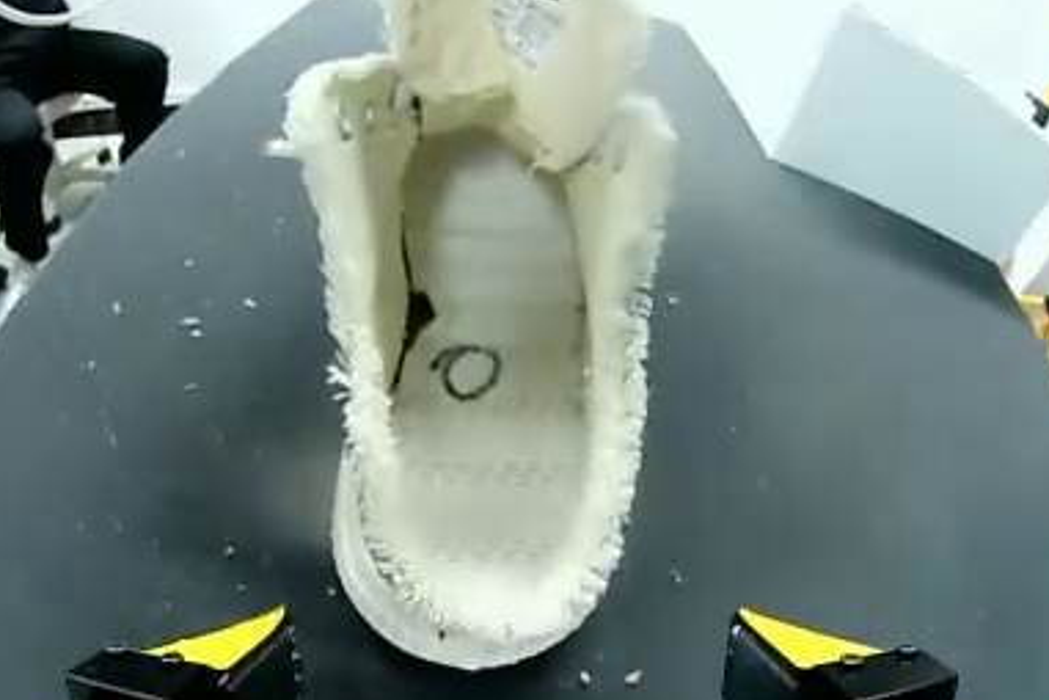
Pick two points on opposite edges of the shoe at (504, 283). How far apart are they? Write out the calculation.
Physical size ≈ 8.0 cm
Edges: (328, 312), (659, 259)
Size in the image = √((659 − 328)² + (312 − 259)²) = 335 px
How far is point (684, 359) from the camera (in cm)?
23.0
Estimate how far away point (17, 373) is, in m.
0.17
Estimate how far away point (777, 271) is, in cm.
28.6
